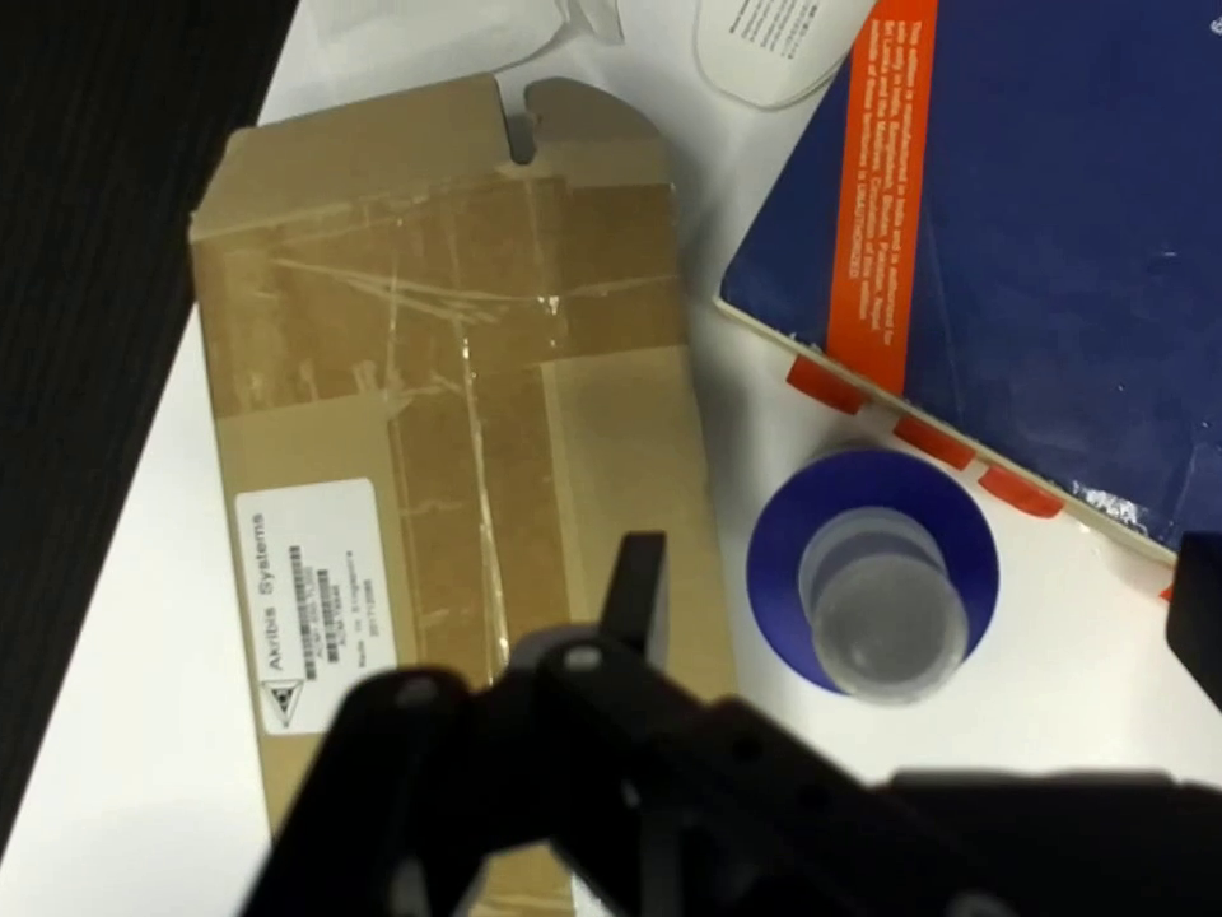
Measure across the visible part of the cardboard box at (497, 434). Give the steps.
Actual size ~ 15.0 cm
Endpoints: (223, 472), (696, 407)
Size in pixels = sqrt((696 - 223)**2 + (472 - 407)**2) = 477 px
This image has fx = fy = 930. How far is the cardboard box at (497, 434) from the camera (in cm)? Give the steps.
Depth = focal length * actual size / size in pixels = 930 * 15.0 / 477 = 29.2 cm
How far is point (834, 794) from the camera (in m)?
0.09
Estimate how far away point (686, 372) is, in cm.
27.9
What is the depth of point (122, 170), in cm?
121.2
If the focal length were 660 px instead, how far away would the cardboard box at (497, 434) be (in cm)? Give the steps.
Depth = focal length * actual size / size in pixels = 660 * 15.0 / 477 = 20.8 cm
